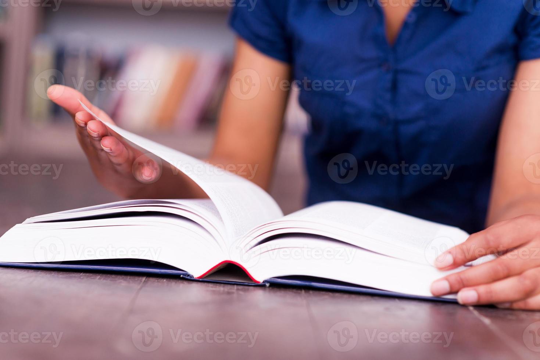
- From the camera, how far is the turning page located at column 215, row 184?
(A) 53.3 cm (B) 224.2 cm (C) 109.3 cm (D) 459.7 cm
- (A)
